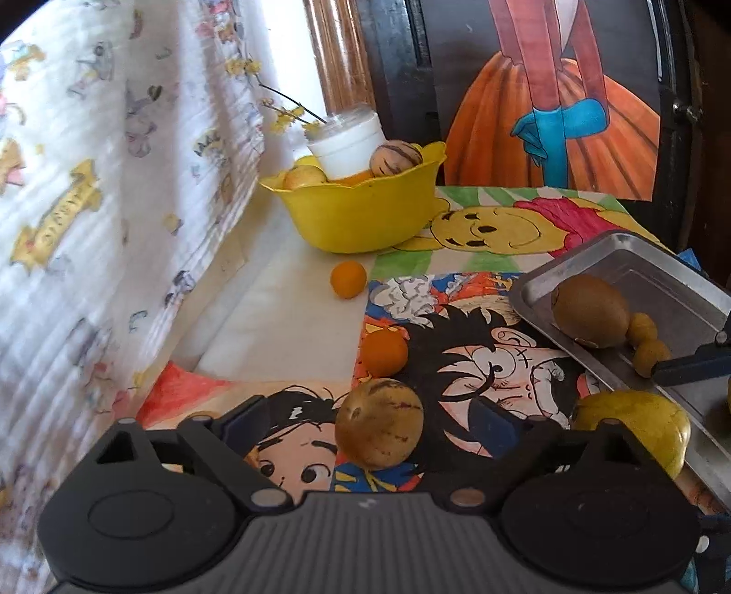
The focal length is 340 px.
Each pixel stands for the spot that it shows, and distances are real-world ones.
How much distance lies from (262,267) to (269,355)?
0.504 ft

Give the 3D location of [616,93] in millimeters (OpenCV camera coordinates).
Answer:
(569, -514, 486)

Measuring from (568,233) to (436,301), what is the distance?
222 mm

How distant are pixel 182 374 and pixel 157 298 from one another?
71 millimetres

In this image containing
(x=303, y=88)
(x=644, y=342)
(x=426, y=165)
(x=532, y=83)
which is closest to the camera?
(x=644, y=342)

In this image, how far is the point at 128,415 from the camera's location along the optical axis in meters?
0.177

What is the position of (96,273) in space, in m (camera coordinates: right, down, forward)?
(-0.146, -0.023, 0.137)

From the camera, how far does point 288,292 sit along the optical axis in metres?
0.342

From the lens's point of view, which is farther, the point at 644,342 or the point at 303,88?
the point at 303,88

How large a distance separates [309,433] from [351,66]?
0.473 m

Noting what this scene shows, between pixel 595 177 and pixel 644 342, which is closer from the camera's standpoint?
pixel 644 342

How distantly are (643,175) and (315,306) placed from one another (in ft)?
2.870

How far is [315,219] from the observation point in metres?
0.337

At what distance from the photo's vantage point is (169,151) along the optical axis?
210mm

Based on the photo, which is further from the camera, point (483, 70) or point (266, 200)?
point (483, 70)

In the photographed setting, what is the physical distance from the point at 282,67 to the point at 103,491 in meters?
0.550

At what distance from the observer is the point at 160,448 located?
79 millimetres

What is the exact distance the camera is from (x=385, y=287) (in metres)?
0.317

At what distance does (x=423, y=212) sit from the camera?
1.162 ft

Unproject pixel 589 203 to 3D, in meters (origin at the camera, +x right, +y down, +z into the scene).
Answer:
(0.339, -0.174, 0.417)

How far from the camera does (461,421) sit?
7.55 inches

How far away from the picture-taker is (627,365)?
19.2cm

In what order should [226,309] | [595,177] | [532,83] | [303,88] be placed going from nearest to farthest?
1. [226,309]
2. [303,88]
3. [532,83]
4. [595,177]
